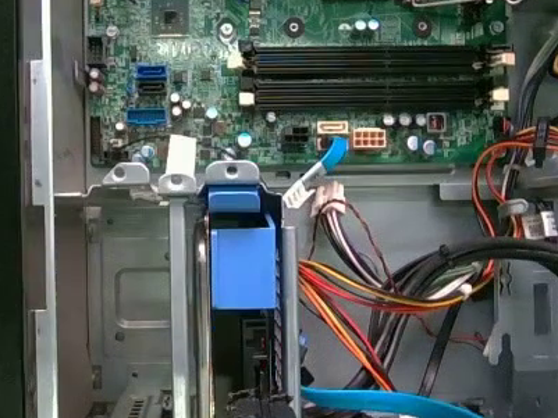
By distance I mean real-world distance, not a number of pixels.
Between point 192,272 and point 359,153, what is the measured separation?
16.7cm

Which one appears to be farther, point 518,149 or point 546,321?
point 518,149

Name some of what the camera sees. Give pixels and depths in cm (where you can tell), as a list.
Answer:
- thin blue cable (397, 408)
- disk (253, 340): 18.2 cm

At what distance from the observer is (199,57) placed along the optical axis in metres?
0.313

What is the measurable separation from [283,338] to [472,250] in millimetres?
132

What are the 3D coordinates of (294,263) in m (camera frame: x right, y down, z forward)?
(0.005, 0.019, 0.191)

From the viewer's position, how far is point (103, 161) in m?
0.306

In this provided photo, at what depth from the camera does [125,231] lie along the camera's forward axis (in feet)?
1.056

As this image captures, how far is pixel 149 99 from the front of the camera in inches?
12.17

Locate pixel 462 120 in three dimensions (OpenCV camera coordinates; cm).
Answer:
(10.5, -5.1, 33.2)

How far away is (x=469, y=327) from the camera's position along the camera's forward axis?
344 millimetres

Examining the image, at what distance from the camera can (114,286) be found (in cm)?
32.1

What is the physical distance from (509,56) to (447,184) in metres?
0.077

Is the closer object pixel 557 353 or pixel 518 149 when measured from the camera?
pixel 557 353

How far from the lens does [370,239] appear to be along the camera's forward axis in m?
0.335

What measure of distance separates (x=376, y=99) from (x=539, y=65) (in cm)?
9.2

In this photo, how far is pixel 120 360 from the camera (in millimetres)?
319

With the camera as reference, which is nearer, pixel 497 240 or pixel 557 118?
pixel 497 240
